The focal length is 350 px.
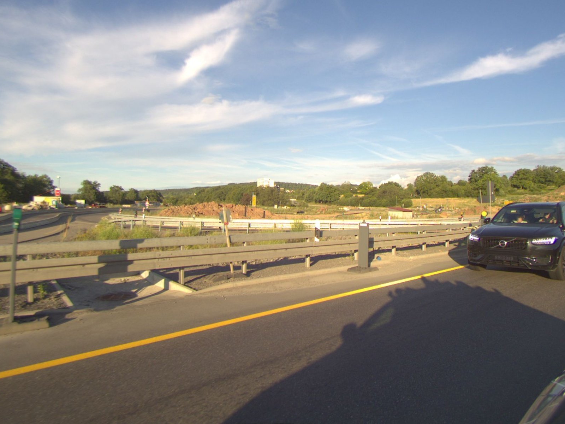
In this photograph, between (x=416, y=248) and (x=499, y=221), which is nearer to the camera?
(x=499, y=221)

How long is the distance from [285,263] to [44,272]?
18.4ft

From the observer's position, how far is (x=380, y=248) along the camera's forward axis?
41.4 feet

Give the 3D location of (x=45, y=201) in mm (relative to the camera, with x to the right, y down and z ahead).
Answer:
(-53353, -2331, 78812)

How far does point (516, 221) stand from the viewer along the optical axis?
9.01 metres

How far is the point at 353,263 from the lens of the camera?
915 centimetres

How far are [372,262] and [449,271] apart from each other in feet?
6.19

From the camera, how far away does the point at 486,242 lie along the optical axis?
8283 mm

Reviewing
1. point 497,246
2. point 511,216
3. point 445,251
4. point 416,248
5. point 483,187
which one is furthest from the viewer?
point 483,187

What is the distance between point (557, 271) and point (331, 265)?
4.96 metres

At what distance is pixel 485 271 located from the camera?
339 inches

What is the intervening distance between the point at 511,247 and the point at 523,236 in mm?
330

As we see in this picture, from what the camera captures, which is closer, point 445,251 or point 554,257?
point 554,257

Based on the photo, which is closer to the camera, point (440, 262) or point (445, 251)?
point (440, 262)

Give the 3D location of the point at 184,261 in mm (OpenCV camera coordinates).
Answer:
(-1866, 917, 6725)

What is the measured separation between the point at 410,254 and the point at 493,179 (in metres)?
16.9

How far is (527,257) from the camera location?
300 inches

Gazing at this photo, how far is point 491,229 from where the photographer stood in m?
8.35

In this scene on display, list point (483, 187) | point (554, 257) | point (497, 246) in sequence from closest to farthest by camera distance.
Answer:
point (554, 257) < point (497, 246) < point (483, 187)

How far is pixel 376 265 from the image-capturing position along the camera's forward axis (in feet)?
31.0

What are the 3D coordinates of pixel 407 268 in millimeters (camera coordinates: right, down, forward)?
(3246, 1392, 9132)

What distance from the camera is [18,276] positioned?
508cm

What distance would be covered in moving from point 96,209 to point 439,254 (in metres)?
72.4
